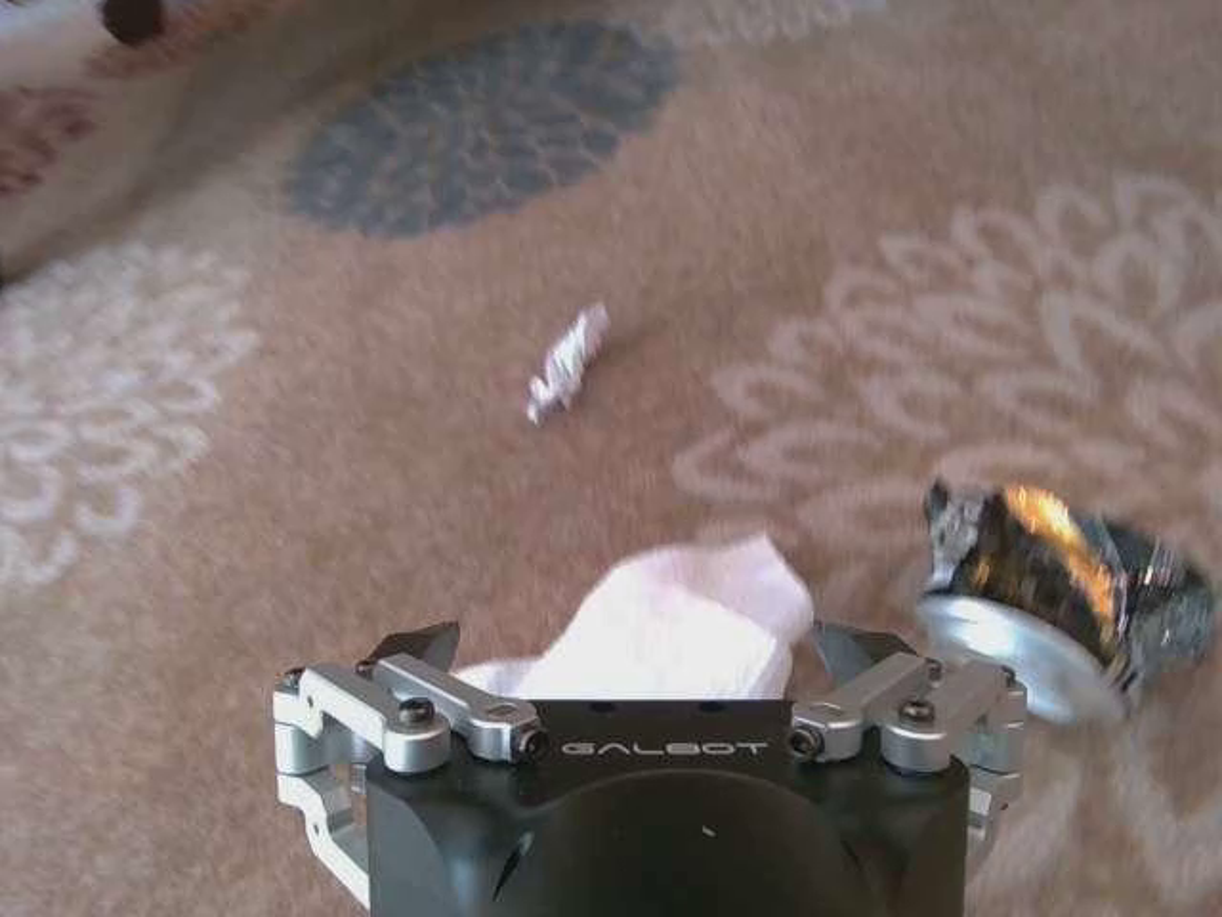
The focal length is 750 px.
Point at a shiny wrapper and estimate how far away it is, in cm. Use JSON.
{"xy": [1064, 583], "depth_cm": 25.5}
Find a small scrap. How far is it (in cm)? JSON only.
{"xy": [566, 363], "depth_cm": 40.9}
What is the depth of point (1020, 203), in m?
0.425
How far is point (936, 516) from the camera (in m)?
0.266
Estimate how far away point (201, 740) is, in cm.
33.1
